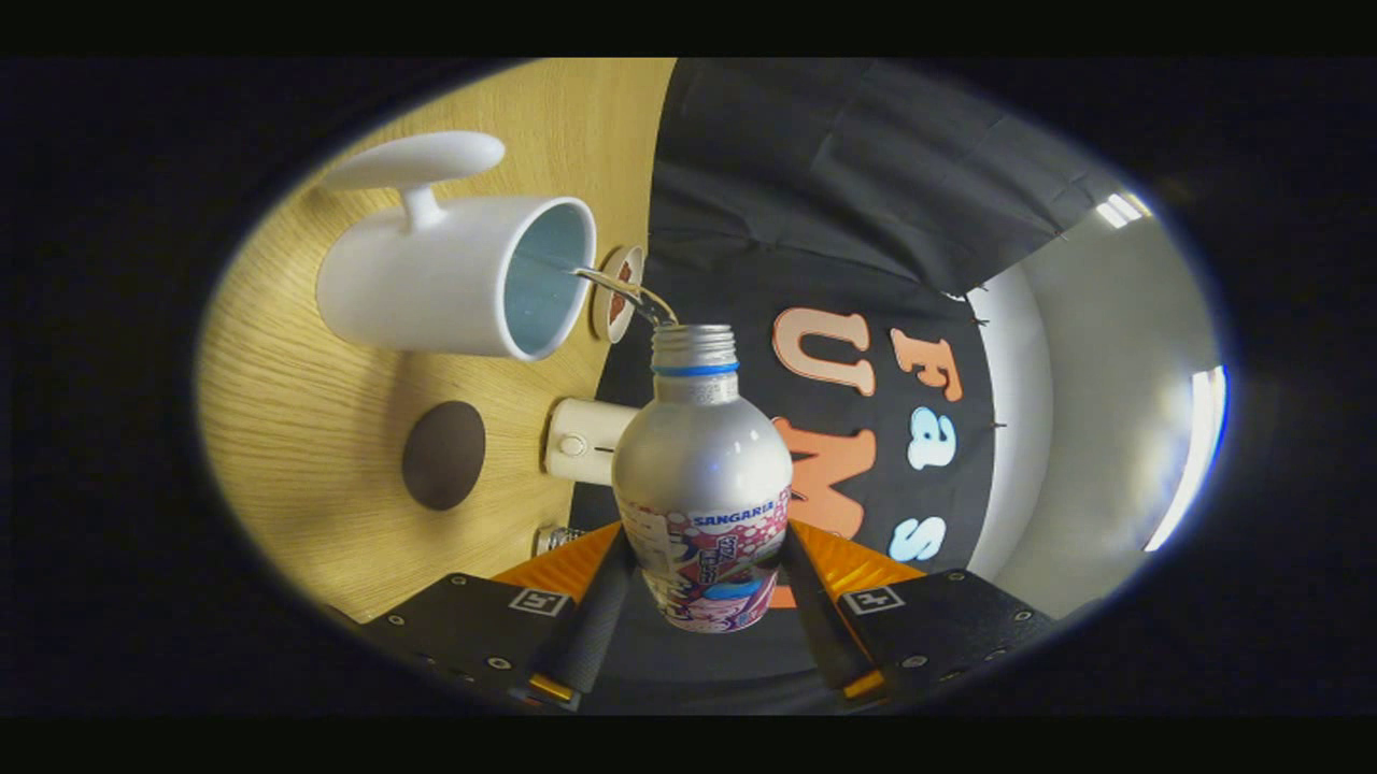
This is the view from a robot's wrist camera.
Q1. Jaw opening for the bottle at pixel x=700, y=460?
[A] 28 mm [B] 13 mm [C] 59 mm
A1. C

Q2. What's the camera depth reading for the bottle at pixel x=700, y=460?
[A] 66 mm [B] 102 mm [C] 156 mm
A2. B

